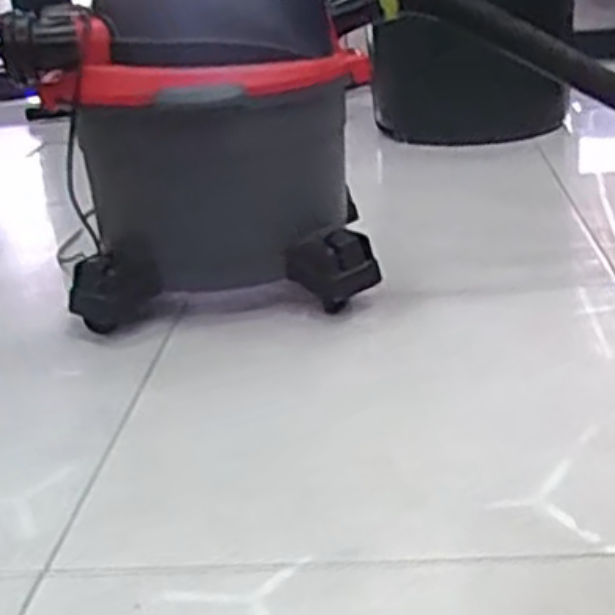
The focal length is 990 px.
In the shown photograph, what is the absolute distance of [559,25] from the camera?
7.592ft

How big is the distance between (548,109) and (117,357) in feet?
4.151

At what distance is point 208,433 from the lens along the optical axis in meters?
1.047

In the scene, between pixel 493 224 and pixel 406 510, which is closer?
pixel 406 510

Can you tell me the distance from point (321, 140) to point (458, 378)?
1.299 feet

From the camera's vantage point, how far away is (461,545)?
822 millimetres

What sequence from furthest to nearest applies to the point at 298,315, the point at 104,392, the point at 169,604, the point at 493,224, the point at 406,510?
the point at 493,224
the point at 298,315
the point at 104,392
the point at 406,510
the point at 169,604

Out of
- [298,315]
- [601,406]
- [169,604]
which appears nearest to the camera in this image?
[169,604]

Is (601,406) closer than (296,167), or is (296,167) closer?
(601,406)

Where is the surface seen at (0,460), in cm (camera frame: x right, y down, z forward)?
(-31.5, 15.7, 102.8)

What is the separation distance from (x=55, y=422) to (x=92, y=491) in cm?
18.6

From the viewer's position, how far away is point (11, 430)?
1096 millimetres

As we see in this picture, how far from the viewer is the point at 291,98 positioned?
1.225 meters

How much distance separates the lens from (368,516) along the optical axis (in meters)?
0.865

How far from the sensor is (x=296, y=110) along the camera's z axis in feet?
4.128

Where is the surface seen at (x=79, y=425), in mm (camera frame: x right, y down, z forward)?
(-248, 129, 1088)

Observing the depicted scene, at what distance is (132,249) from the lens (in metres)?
1.266

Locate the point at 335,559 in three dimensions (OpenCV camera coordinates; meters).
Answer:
(0.023, 0.207, 0.814)

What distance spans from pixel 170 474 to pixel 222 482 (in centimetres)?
5.4

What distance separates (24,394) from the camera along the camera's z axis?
118.2 centimetres

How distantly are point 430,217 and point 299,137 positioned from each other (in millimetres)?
399

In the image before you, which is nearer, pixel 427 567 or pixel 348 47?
pixel 427 567

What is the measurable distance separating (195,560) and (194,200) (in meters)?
0.651
